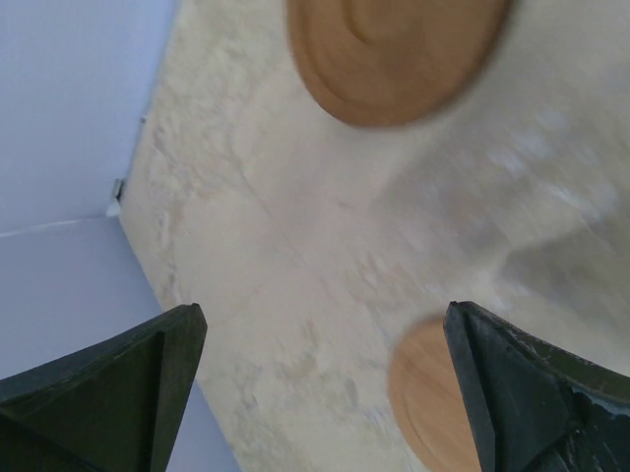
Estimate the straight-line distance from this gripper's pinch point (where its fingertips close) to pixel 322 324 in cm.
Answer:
10.7

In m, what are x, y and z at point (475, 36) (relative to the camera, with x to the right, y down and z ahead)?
(0.055, -0.068, 0.141)

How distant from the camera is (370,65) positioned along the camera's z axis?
17.6 centimetres

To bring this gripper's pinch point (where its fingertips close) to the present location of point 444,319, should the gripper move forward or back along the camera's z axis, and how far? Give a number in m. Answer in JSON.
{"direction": "forward", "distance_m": 0.031}

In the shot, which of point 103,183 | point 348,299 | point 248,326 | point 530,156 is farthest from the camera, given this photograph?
point 103,183

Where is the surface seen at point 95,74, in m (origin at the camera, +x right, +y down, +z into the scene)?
(-0.173, -0.129, 0.350)

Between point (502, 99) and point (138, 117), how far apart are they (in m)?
0.354

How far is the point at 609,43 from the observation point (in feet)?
0.395

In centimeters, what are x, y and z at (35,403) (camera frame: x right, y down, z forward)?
(-4.5, 2.7, 7.2)

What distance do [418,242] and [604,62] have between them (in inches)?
3.79

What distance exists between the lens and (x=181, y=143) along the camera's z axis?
1.079 feet

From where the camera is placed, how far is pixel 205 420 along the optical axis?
42.1cm

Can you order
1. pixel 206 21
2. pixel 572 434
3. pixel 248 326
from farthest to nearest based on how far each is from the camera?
pixel 248 326, pixel 206 21, pixel 572 434

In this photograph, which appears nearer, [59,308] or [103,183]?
[59,308]

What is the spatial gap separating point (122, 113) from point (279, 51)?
0.231 metres

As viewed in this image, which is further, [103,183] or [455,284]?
[103,183]

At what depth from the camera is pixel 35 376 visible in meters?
0.085

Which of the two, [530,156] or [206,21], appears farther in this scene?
[206,21]

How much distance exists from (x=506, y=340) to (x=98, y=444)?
92mm

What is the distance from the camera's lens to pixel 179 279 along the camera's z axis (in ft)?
1.272

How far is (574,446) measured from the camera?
66mm

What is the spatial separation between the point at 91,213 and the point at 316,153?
1.227 feet

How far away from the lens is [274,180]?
25.5 centimetres

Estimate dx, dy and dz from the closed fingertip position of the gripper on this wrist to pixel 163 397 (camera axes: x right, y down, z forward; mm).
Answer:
(-45, 17, -31)

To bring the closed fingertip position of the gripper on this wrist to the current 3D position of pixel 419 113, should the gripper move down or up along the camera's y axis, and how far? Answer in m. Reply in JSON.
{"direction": "up", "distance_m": 0.074}

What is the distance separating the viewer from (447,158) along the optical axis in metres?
0.169

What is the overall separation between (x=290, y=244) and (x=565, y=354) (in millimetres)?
183
